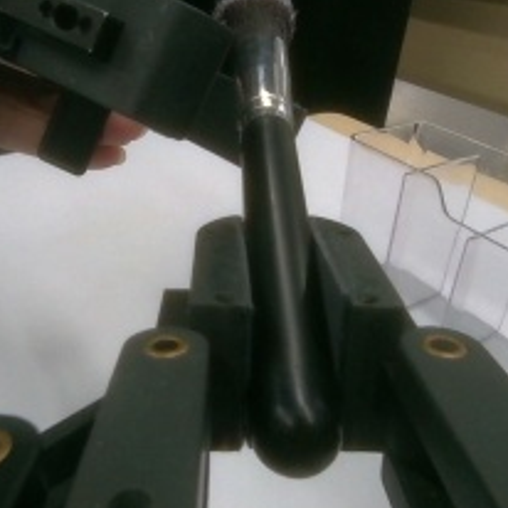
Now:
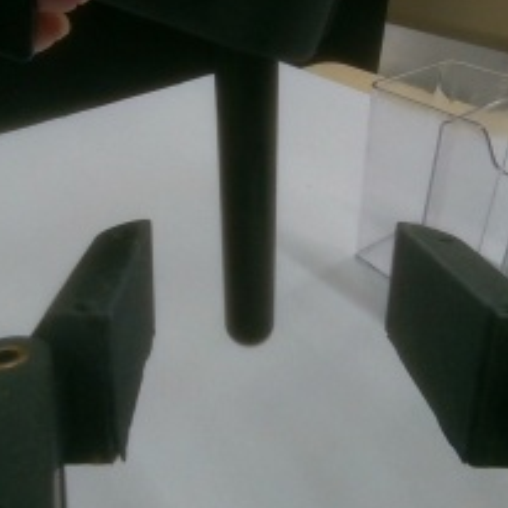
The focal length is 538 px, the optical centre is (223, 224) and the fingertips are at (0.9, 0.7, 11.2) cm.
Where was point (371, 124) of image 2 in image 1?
[348, 170]
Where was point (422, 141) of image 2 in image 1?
[389, 189]
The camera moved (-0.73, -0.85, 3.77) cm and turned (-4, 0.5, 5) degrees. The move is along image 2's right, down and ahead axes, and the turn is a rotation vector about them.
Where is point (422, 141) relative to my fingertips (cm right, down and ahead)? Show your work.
Same point in image 1: (389, 189)
Lens distortion: small
Without the rotation = (389, 189) rotated by (4, -0.5, -5) degrees = (380, 137)
Parallax in x = 380 − 422 = -42 px
Pixels from centre = 380 − 223 = 157 px
Depth = (focal length × move right − pixels from centre × move ahead) ÷ parallax = (538 × (-0.73) − 157 × 3.77) ÷ (-42) = (-392.74 − 591.89) ÷ (-42) = -984.63 ÷ (-42) = 23.4 cm
Right of the camera = (x − centre x) × depth ÷ focal length = (422 − 223) × 23.4 ÷ 538 = 8.7 cm
Down from the camera = (y − centre y) × depth ÷ focal length = (141 − 224) × 23.4 ÷ 538 = -3.6 cm
From the fingertips = (right, down, depth) − fingertips = (8.7, -3.6, 23.4) − (0.9, 0.7, 11.2) = (7.8, -4.3, 12.2) cm
Is that point where the fingertips would close? no
